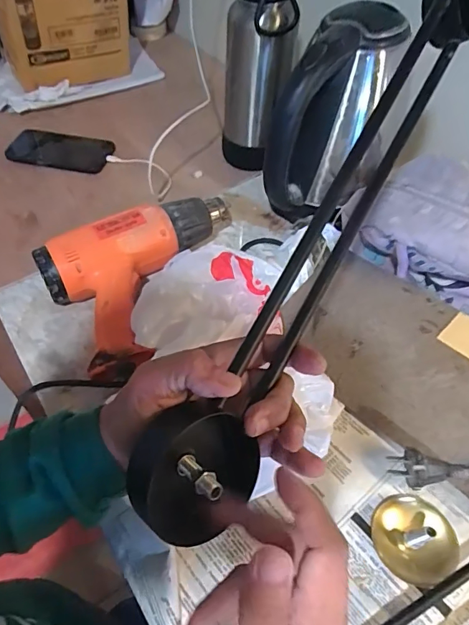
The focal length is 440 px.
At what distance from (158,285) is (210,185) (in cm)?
29.0

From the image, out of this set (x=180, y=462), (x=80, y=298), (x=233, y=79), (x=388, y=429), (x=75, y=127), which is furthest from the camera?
(x=75, y=127)

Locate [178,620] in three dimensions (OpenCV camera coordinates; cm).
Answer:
(-4.6, 24.4, 32.5)

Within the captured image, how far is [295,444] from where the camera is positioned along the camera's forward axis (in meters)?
0.256

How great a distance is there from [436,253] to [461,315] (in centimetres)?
8.4

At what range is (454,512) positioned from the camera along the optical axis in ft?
1.318

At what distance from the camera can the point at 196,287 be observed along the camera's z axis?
0.449 metres

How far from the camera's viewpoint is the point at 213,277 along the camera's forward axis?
1.535ft

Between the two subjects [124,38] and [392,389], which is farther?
[124,38]

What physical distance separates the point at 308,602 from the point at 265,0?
1.935 feet

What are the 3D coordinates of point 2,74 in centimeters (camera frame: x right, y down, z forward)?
(-45.7, -45.5, 83.7)

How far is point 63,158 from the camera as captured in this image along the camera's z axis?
2.237 feet

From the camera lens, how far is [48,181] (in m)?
0.680

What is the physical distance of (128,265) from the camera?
498 millimetres

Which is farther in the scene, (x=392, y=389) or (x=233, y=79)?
(x=233, y=79)

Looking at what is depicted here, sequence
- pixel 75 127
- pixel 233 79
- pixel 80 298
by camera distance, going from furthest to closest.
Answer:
pixel 75 127 → pixel 233 79 → pixel 80 298

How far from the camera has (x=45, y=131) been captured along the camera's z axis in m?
0.733

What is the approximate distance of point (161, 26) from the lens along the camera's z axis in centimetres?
96.3

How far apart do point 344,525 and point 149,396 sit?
0.809 feet

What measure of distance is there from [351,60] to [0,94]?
0.609 m

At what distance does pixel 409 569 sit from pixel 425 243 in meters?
0.293

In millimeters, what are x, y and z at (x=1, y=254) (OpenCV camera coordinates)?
(-321, -76, 569)

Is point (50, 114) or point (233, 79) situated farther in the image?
point (50, 114)
